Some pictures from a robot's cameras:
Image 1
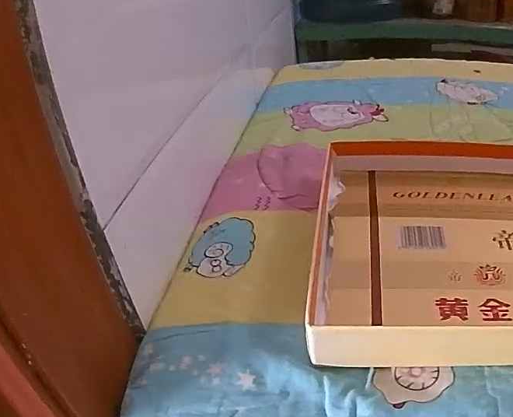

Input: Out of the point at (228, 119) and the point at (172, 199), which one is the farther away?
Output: point at (228, 119)
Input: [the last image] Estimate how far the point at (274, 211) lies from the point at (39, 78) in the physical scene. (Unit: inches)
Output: 9.3
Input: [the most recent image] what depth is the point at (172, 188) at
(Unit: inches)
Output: 14.7
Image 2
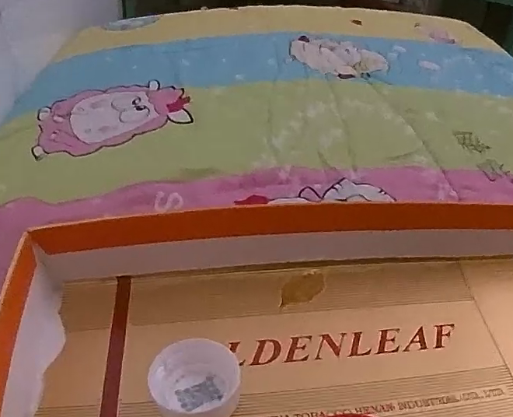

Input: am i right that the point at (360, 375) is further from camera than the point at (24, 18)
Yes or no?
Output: no
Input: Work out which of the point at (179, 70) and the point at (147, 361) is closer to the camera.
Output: point at (147, 361)
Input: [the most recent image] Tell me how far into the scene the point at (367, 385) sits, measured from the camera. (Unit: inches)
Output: 6.0
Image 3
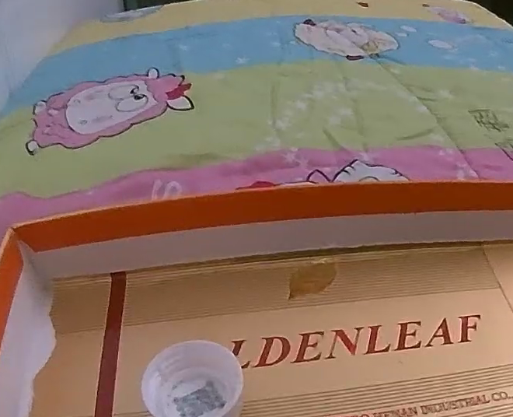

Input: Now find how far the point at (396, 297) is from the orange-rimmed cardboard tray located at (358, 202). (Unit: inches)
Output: 1.5
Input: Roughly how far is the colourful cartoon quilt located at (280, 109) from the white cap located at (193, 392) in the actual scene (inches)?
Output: 7.6
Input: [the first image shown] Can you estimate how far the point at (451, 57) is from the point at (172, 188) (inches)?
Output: 66.3
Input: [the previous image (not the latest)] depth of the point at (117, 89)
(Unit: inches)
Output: 14.5
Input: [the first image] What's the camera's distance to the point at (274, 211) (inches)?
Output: 15.8
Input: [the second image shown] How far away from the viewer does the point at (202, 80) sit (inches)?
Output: 14.5
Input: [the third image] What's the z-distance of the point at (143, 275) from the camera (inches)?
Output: 7.1
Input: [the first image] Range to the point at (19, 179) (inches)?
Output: 8.0
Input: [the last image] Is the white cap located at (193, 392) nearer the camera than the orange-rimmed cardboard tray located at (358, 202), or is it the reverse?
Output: white cap
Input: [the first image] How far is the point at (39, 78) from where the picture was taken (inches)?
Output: 8.4
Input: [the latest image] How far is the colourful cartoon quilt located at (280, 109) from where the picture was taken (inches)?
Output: 11.2
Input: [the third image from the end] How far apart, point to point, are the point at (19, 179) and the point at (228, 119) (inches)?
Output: 13.4
